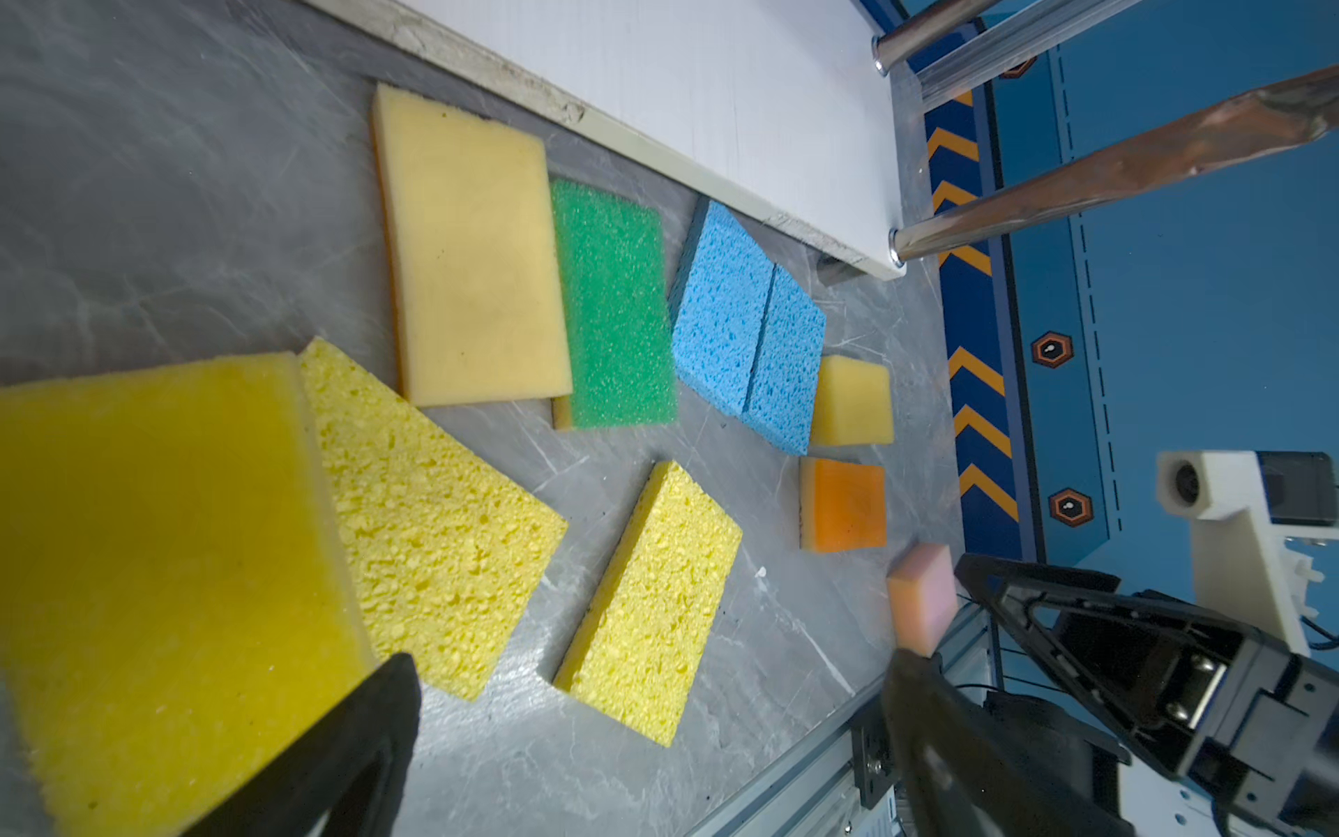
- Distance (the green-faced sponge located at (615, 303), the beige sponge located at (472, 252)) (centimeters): 7
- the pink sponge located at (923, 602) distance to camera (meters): 0.46
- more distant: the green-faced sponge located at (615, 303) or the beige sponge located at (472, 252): green-faced sponge
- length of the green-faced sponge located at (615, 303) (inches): 4
